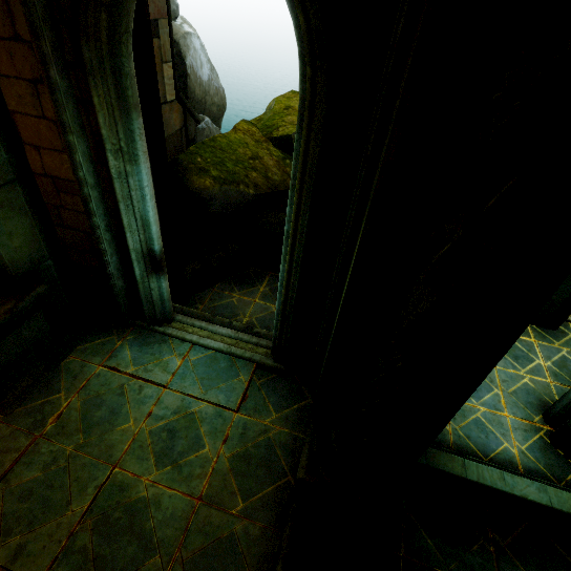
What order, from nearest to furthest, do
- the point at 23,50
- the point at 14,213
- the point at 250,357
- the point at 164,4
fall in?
the point at 23,50, the point at 14,213, the point at 250,357, the point at 164,4

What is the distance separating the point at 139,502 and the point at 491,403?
5540 millimetres

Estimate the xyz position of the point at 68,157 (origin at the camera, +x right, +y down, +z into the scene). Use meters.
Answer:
(-2.44, -1.44, 3.66)

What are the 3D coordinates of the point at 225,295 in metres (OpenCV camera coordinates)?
(-1.31, 0.20, 7.17)

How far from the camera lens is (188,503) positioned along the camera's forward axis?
3.86 metres

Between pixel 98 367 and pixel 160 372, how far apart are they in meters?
0.93

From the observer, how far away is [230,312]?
22.4 ft

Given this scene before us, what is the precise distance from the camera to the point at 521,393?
6080mm

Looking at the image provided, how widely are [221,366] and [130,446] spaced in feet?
5.11

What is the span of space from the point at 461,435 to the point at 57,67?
23.1 ft

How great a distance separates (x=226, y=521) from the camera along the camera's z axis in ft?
12.3

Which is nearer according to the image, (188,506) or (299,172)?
(299,172)

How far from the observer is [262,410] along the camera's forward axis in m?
4.80

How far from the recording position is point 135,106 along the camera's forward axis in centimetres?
349

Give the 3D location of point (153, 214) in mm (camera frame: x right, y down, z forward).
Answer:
(-1743, -939, 4343)

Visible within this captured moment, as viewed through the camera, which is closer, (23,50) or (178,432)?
(23,50)

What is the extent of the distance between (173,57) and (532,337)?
30.6 ft

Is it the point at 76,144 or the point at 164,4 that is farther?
the point at 164,4

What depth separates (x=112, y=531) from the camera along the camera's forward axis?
11.8 feet

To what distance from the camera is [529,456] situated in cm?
525

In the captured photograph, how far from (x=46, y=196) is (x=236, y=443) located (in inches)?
159

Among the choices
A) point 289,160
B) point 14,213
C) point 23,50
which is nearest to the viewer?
point 23,50

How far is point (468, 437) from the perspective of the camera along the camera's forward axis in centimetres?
537
